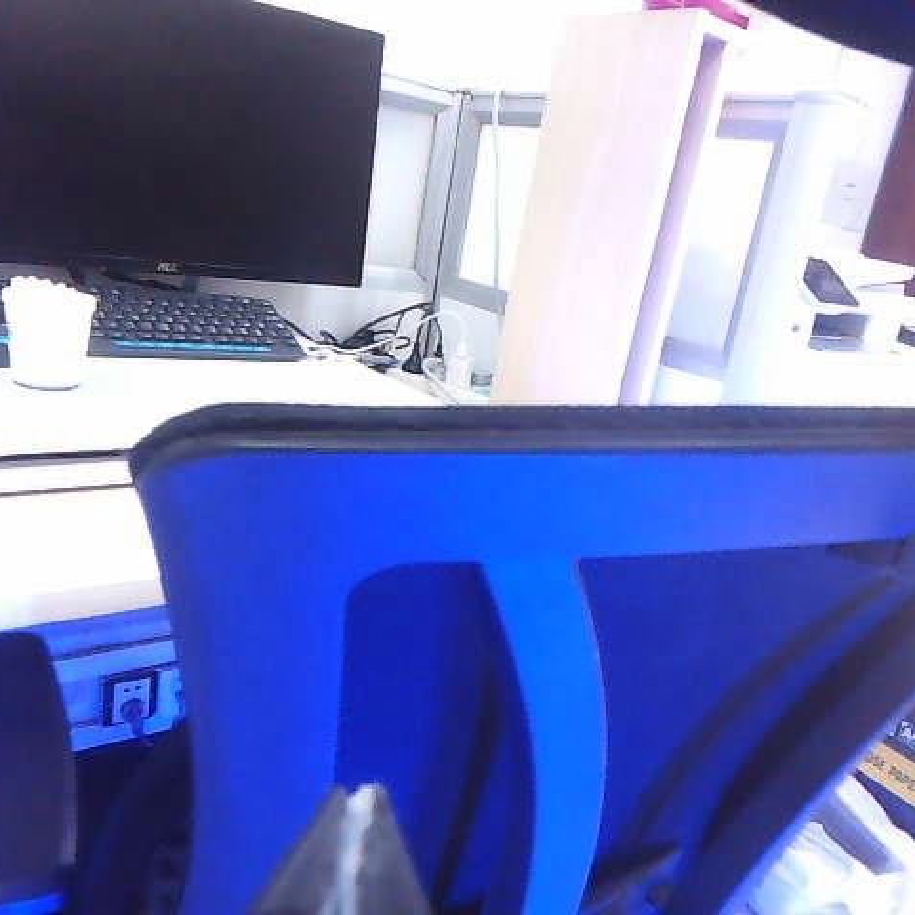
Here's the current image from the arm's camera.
Input: real length of the cup? A rough figure will do.
Output: about 10 cm
Input: Range to the cup? A rough figure will do.
Output: about 80 cm
